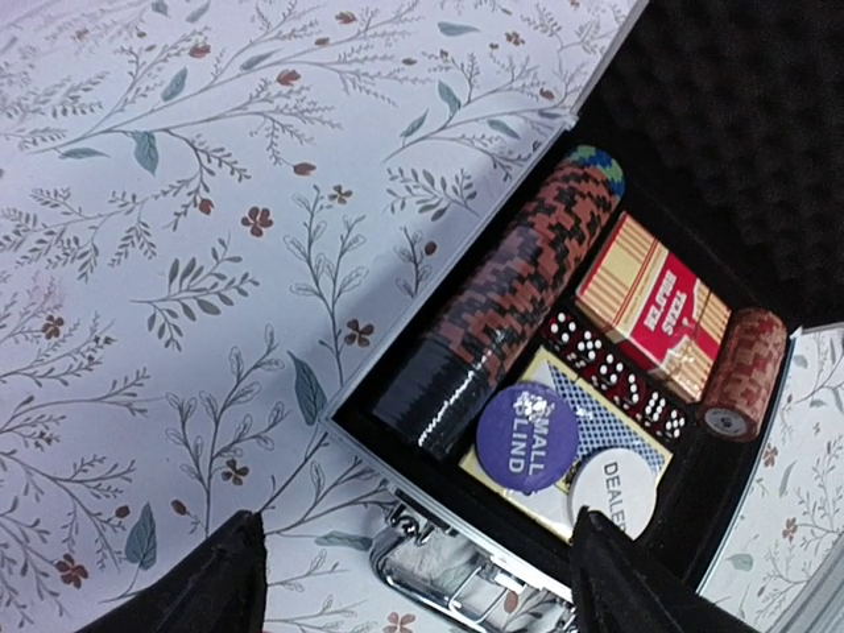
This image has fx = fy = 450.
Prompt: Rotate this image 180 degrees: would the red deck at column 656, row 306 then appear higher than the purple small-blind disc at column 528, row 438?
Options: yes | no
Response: no

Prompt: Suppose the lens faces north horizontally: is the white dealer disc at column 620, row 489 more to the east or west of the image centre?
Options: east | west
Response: east

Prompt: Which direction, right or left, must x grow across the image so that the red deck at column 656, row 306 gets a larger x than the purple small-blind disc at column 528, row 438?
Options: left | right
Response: right

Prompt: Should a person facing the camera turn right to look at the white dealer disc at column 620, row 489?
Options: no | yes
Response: no

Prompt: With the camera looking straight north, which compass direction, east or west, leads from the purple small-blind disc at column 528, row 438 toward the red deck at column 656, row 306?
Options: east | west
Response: east

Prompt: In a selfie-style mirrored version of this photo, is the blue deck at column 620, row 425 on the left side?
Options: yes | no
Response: yes

